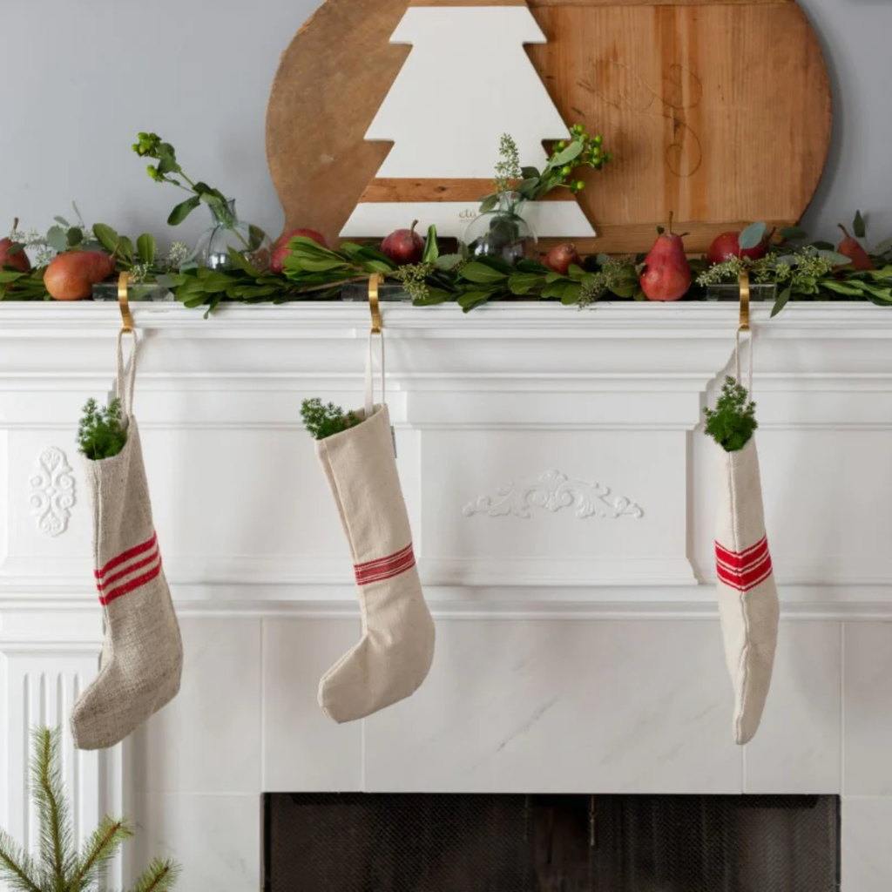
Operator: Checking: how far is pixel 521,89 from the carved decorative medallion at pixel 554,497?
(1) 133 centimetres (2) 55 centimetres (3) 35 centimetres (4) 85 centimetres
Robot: 2
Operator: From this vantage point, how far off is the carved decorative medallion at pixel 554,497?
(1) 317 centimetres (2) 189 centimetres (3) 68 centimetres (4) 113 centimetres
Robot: 2
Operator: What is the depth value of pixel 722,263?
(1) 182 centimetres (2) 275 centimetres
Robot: 1
